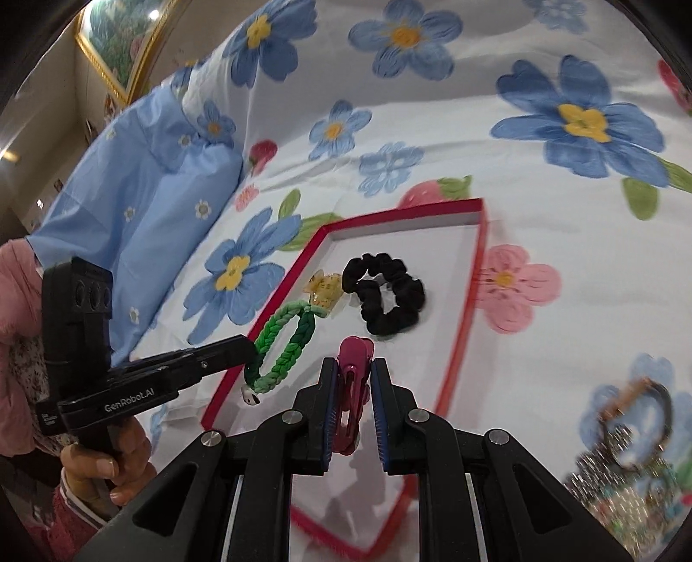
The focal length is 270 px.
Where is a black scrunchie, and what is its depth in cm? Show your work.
Position in the image: (409, 291)
Edges: (361, 304), (410, 275)
Size in pixels = sqrt((410 - 361)**2 + (304 - 275)**2) = 57 px
True size ~ 4.8 cm
Distance = focal length * true size / size in pixels = 270 * 4.8 / 57 = 22.7 cm
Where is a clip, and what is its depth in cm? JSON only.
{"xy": [357, 352], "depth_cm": 12.7}
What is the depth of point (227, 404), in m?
0.245
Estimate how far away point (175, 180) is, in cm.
58.9
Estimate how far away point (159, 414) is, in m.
0.296
